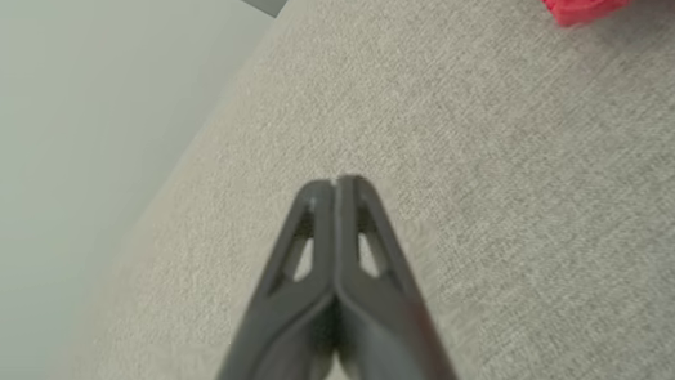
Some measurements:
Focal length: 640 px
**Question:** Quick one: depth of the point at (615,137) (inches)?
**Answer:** 6.6 inches

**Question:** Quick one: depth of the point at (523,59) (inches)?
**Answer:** 8.0 inches

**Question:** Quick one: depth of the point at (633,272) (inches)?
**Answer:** 6.1 inches

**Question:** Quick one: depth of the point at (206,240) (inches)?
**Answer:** 14.5 inches

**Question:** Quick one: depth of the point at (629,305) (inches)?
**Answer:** 6.0 inches

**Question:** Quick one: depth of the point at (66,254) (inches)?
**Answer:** 39.4 inches

